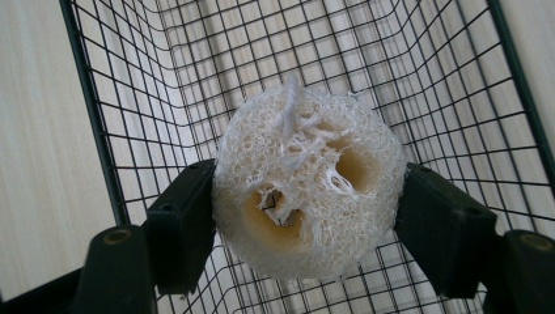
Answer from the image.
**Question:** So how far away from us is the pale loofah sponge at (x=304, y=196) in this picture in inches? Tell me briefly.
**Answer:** 2.8 in or so.

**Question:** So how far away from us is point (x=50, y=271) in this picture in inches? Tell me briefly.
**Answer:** 7.5 in or so.

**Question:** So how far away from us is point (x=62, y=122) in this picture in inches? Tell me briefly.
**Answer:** 7.6 in or so.

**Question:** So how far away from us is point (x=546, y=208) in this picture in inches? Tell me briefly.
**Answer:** 6.4 in or so.

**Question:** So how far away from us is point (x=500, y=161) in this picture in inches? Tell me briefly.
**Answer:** 6.5 in or so.

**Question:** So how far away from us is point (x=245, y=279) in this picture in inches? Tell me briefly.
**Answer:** 7.0 in or so.

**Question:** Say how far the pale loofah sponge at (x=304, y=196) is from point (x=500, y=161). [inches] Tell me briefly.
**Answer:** Just about 6.1 in.

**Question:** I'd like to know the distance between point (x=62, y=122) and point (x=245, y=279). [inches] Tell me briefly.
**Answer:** About 6.4 in, straight-line.

